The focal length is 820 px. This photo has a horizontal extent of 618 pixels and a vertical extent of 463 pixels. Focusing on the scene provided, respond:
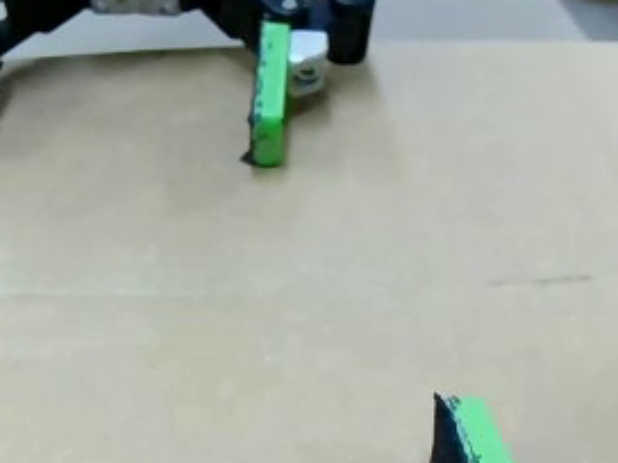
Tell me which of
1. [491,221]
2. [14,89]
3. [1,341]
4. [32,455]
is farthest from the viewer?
[14,89]

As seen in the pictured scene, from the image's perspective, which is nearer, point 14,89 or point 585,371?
point 585,371

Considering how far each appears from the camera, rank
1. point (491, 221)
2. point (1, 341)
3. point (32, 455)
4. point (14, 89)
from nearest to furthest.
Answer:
point (32, 455)
point (1, 341)
point (491, 221)
point (14, 89)

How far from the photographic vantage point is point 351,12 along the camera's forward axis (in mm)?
240

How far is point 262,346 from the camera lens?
6.84 inches

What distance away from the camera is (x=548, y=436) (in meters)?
0.15

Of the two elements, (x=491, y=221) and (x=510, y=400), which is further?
(x=491, y=221)

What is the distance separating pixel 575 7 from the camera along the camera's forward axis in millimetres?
2466

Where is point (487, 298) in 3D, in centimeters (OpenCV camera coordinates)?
(4.1, 1.5, 18.6)

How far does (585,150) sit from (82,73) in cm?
16.1

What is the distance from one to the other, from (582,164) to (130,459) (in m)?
0.15

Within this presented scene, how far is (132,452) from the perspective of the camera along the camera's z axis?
14.8cm

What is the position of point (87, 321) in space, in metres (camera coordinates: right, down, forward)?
(-0.048, 0.020, 0.176)

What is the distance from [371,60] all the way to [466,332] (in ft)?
0.40

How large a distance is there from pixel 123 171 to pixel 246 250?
48 mm

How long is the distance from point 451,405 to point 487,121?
0.422ft

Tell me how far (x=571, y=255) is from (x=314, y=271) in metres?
0.06

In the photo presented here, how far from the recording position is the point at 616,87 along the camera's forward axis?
260 millimetres

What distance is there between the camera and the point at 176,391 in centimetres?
16.2

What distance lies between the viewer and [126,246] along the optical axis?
7.78 inches

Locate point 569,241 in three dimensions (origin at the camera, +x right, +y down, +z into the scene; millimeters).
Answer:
(66, 2, 202)

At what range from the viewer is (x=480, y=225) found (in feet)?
0.68

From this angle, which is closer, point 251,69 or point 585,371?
point 585,371
